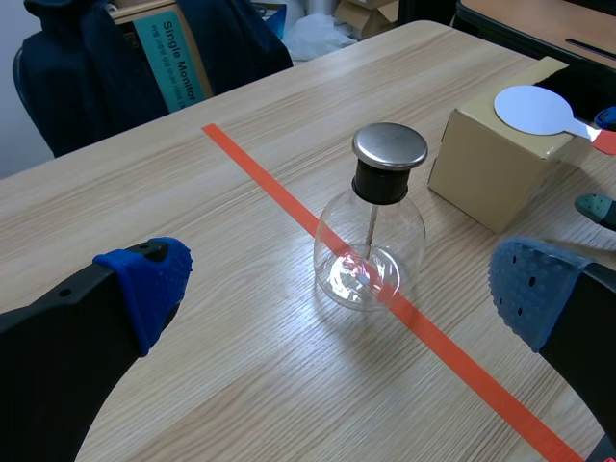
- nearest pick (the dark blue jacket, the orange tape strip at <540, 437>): the orange tape strip
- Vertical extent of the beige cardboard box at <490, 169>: 0.11 m
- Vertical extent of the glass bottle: 0.15 m
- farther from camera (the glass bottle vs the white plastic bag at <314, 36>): the white plastic bag
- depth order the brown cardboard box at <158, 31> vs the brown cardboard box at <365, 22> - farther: the brown cardboard box at <365, 22>
